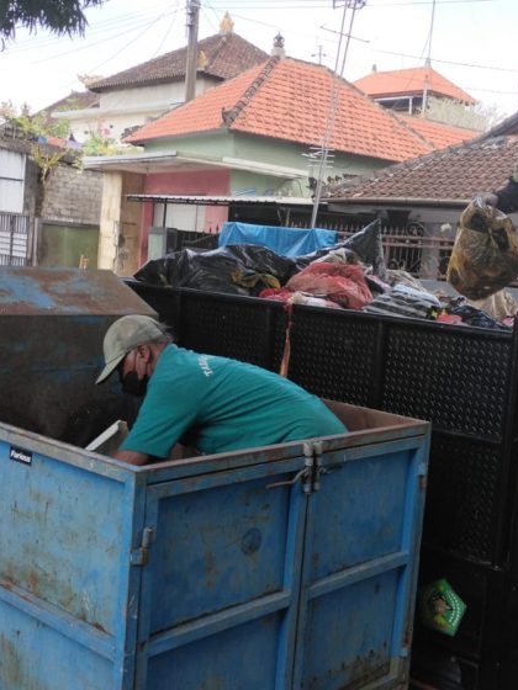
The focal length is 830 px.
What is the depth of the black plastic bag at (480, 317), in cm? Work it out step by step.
Edge pixels: (446, 307), (505, 328)
True size ≈ 29.7 cm
Size in pixels = sqrt((505 - 446)^2 + (328 - 307)^2) = 63 px
Distance = focal length * true size / size in pixels = 830 * 29.7 / 63 = 391.3 cm
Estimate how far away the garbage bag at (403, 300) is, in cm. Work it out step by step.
Edge pixels: (373, 298), (442, 307)
True size ≈ 34.2 cm
Size in pixels = sqrt((442 - 373)^2 + (307 - 298)^2) = 70 px
Distance = focal length * true size / size in pixels = 830 * 34.2 / 70 = 405.5 cm
